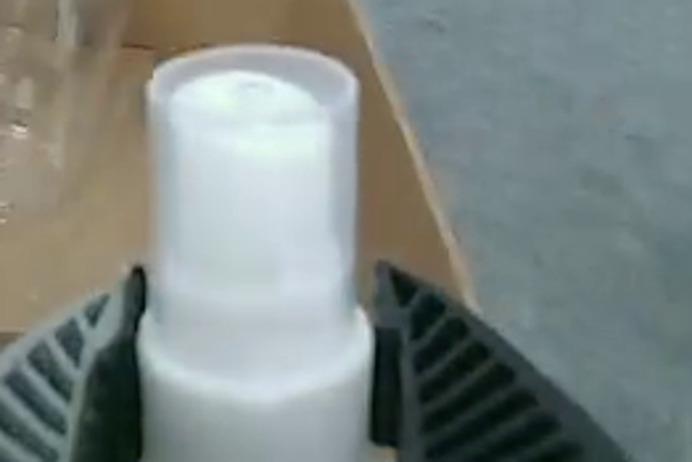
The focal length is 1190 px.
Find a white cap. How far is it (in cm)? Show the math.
Position in the image: (254, 328)
Endpoints: (149, 298), (352, 298)
Span in the image = 352 - 149 = 203 px
Real span ≈ 2.1 cm
Depth = focal length · real span / span in the image = 1190 · 2.1 / 203 = 12.3 cm
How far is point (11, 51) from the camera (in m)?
0.315
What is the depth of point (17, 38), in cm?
31.1
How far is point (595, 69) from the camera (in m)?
0.544
